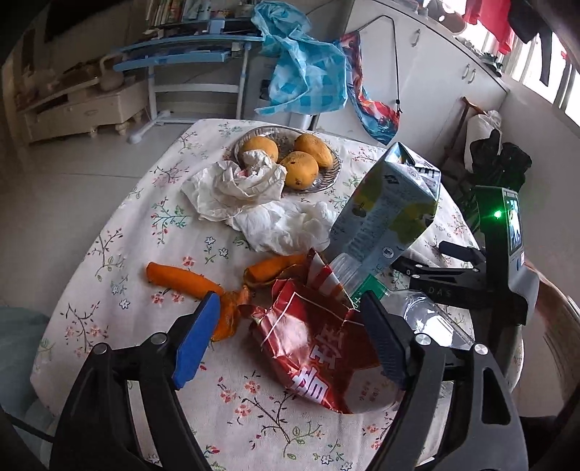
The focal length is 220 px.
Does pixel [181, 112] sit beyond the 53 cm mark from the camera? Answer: Yes.
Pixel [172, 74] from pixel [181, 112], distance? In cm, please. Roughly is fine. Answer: Roughly 31 cm.
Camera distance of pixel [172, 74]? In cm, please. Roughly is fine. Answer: Roughly 99 cm.
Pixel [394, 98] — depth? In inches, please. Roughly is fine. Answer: Roughly 38 in.
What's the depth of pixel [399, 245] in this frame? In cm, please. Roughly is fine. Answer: Roughly 14 cm.
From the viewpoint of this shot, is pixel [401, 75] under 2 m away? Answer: Yes.
